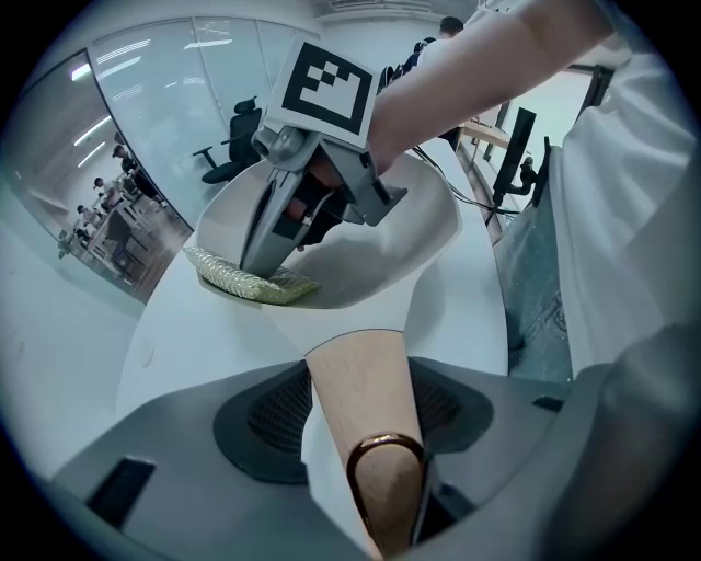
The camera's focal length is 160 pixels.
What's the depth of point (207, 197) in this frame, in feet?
about 4.9 ft
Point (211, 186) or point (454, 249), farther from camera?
point (211, 186)
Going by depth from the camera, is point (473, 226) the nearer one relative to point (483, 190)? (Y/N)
Y
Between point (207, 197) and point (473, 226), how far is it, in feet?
about 8.0 ft
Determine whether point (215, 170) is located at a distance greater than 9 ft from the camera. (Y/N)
N
